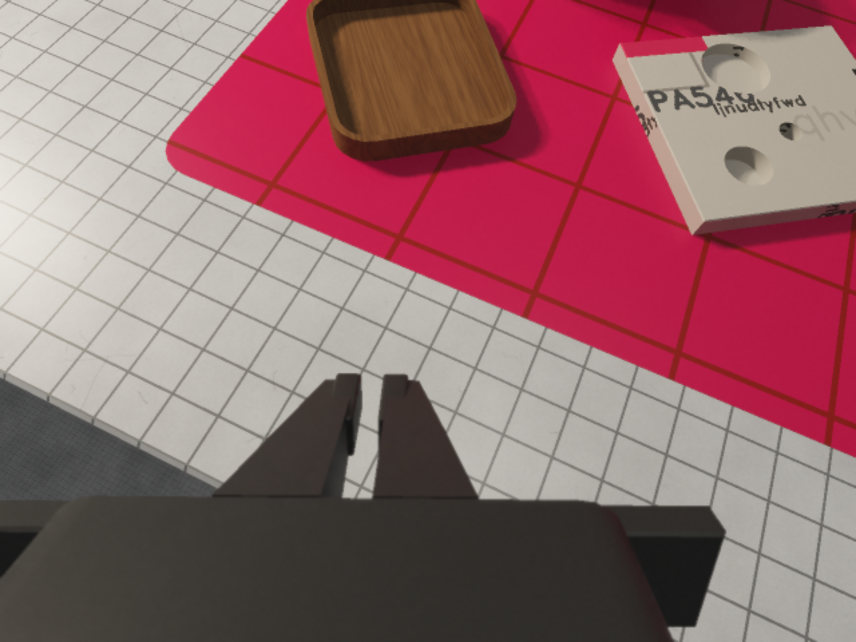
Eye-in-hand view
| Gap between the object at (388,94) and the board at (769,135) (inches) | 2.4 inches |
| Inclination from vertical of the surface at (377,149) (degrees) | 0° |
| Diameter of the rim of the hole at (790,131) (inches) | 0.4 inches |
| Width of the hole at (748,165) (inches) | 0.8 inches |
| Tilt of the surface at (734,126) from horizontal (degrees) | 0° |
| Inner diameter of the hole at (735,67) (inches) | 1.3 inches |
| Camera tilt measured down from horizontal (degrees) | 65° |
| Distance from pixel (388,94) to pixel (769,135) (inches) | 6.7 inches |
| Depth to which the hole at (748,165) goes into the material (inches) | 0.3 inches |
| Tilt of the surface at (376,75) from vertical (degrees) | 90° |
